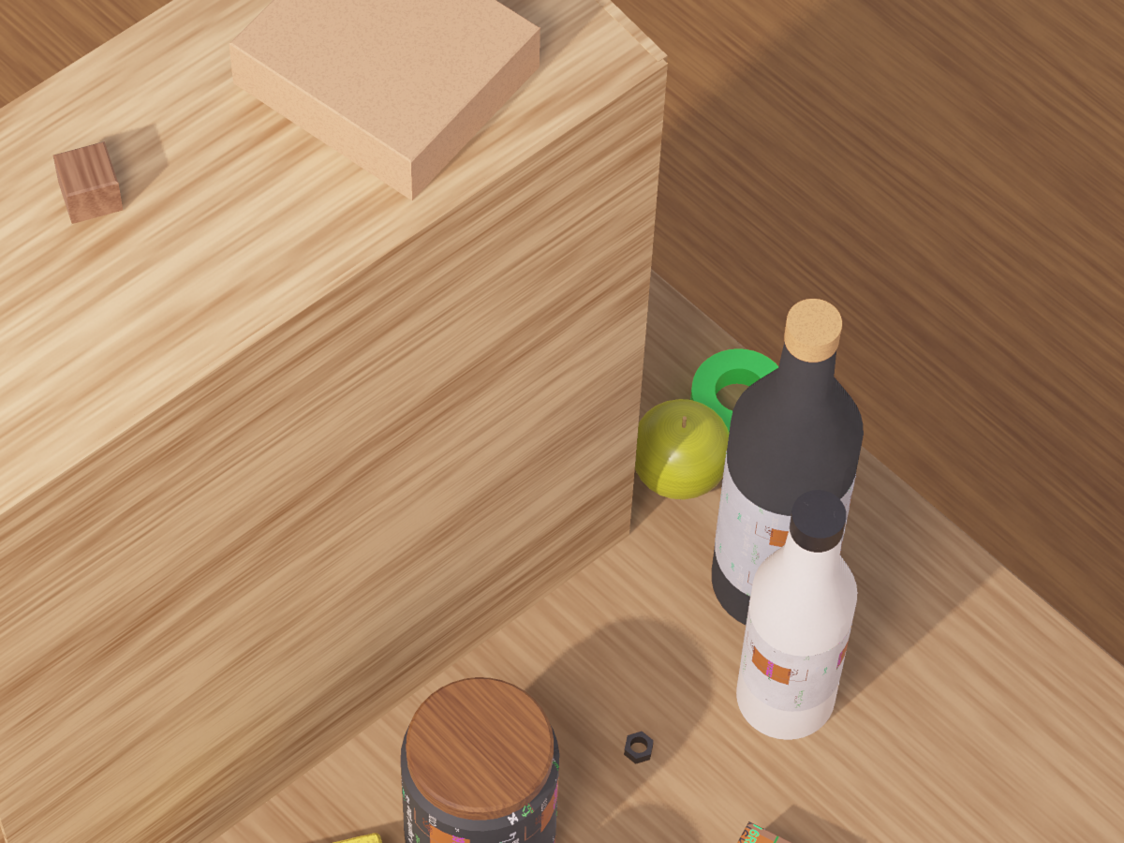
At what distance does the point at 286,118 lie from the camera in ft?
5.342

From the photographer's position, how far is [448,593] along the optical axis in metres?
1.947

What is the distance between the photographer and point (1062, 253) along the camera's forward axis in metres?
3.182

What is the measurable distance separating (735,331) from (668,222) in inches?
5.33

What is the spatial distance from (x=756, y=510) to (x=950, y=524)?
209 millimetres

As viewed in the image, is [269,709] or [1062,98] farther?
[1062,98]

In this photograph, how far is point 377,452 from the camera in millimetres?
1743

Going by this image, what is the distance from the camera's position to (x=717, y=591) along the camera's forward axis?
205.1 cm

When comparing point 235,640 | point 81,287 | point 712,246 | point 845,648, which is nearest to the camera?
point 81,287

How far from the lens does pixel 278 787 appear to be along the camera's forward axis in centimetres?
198.3

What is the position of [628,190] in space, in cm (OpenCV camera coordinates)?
(3.5, -11.9, 172.3)

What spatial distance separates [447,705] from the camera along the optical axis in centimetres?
187.5

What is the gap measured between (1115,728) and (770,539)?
25.4 cm

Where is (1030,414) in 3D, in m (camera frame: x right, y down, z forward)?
(0.434, -0.007, 3.093)

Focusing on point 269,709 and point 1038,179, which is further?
point 1038,179

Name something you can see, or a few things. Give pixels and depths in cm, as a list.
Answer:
- bottle (798,624): 188.7 cm
- nut (638,739): 200.7 cm

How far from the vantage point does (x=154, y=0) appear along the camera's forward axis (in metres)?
3.308

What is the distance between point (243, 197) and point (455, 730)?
1.298 ft
